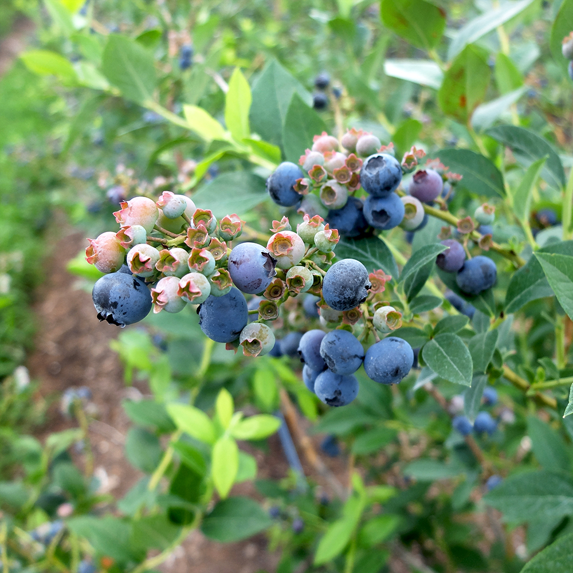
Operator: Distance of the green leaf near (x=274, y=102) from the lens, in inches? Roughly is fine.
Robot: 11 inches.
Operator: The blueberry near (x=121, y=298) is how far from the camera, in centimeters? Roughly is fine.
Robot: 18 centimeters.
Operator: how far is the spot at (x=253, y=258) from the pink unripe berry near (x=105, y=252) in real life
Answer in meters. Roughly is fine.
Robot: 0.04 meters.
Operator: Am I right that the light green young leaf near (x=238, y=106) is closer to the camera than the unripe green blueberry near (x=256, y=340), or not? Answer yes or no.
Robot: No.
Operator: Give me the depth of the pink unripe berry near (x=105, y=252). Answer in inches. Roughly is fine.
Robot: 7 inches.
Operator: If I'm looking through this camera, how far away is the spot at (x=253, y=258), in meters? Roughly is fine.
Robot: 0.18 meters.
